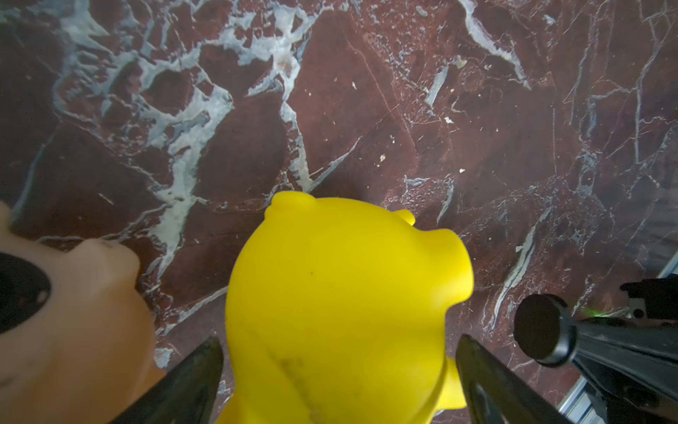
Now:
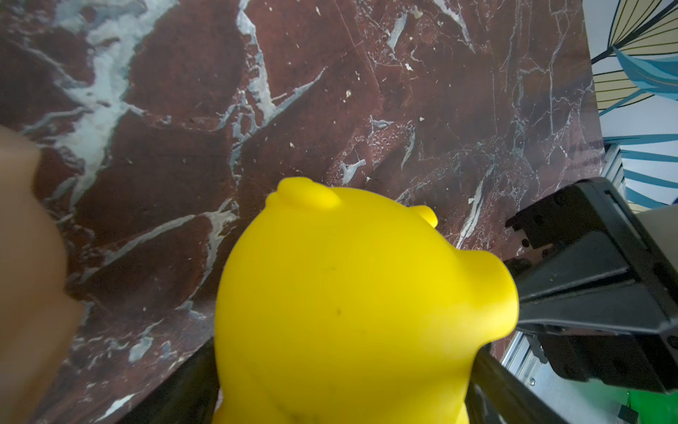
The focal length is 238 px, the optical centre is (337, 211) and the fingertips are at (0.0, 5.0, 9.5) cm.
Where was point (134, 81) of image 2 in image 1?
[200, 178]
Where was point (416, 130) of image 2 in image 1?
[455, 183]
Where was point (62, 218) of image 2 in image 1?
[152, 287]
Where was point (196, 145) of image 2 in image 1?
[246, 223]
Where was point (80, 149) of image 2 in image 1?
[164, 236]
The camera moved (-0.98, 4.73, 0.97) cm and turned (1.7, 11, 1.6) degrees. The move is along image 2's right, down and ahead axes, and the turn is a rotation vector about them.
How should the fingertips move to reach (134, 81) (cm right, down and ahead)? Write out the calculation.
Same point in image 1: (200, 178)
Lens distortion: small
Corrected for the turn = (200, 178) rotated by (-1.7, -11, -1.6) degrees = (130, 186)
Parallax in y = 186 - 81 = 105 px
Pixels from centre = 186 - 211 = -25 px
Depth = (focal length · move down - pixels from centre · move ahead) / parallax = (238 · 4.73 - (-25) · 0.97) / 105 = (1125.74 - (-24.25)) / 105 = 1149.99 / 105 = 11.0 cm
Right of the camera ≈ -9.5 cm
Down from the camera ≈ -5.6 cm
From the fingertips = (right, down, depth) - fingertips = (-9.5, -5.6, 11.0) - (0.0, 5.0, 9.5) = (-9.5, -10.6, 1.5) cm
Would the fingertips close on that exact spot? no
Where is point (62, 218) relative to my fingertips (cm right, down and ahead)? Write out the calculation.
Same point in image 1: (152, 287)
Lens distortion: small
Corrected for the turn = (152, 287) rotated by (-1.7, -11, -1.6) degrees = (65, 318)
Parallax in y = 318 - 218 = 100 px
Pixels from centre = 318 - 211 = 107 px
Depth = (focal length · move down - pixels from centre · move ahead) / parallax = (238 · 4.73 - 107 · 0.97) / 100 = (1125.74 - 103.79) / 100 = 1021.95 / 100 = 10.2 cm
Right of the camera = (x - centre x) · depth / focal length = (62 - 337) · 10.2 / 238 = -11.8 cm
Down from the camera = (y - centre y) · depth / focal length = (218 - 211) · 10.2 / 238 = 0.3 cm
From the fingertips = (right, down, depth) - fingertips = (-11.8, 0.3, 10.2) - (0.0, 5.0, 9.5) = (-11.8, -4.7, 0.7) cm
Would the fingertips close on that exact spot? no
